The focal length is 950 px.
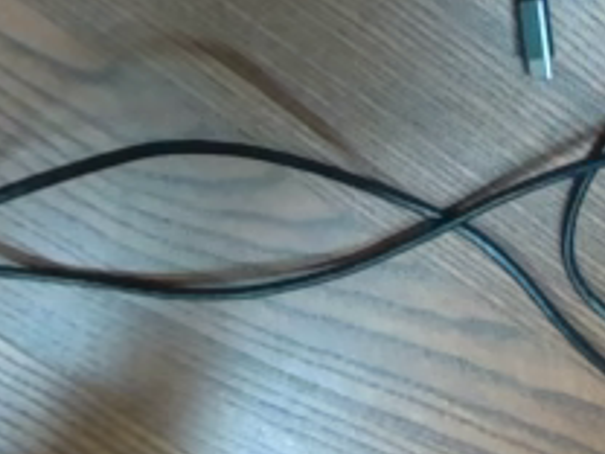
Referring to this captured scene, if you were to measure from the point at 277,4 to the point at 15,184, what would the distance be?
12.1 centimetres

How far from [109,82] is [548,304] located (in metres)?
0.18

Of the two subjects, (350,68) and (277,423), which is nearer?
(350,68)

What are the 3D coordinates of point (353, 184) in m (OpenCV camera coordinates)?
(0.019, -0.016, 0.345)

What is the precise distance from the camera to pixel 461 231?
0.35 m

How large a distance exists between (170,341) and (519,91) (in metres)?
0.17

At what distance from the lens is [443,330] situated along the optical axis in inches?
14.48

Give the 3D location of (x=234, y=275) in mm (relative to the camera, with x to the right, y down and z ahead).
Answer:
(-26, 18, 368)

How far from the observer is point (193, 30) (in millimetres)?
337

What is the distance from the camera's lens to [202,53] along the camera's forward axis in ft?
1.11

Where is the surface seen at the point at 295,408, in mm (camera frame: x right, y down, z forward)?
(-2, 73, 386)

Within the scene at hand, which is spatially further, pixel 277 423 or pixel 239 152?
pixel 277 423

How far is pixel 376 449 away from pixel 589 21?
0.19m

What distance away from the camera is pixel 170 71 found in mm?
343

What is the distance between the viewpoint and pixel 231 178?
1.165ft

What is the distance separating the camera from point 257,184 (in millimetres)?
355

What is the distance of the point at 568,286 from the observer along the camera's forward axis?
0.36 metres

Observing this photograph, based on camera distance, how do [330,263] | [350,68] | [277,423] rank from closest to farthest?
[350,68] < [330,263] < [277,423]

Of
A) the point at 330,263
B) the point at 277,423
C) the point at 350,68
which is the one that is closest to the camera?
the point at 350,68

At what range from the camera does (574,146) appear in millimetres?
338

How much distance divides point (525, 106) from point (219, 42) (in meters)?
0.11

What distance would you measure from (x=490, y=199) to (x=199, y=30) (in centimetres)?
12.2

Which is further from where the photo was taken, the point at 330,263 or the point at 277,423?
the point at 277,423
